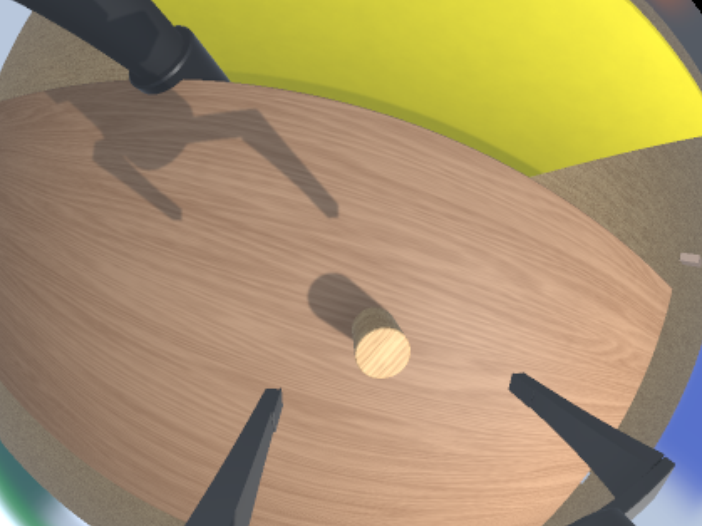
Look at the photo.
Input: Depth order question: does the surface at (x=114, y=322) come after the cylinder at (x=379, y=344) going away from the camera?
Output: Yes
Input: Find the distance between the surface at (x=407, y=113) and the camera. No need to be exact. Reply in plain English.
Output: Somewhere near 799 mm.
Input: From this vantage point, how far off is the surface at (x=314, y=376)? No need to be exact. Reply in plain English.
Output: Maybe 260 mm.
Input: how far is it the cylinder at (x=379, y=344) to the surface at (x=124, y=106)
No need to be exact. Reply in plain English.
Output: About 376 mm, straight-line.
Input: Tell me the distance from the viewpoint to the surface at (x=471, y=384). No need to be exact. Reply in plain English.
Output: Depth: 268 mm.
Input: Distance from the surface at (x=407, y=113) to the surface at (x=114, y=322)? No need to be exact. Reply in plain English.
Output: I'd say 898 mm.
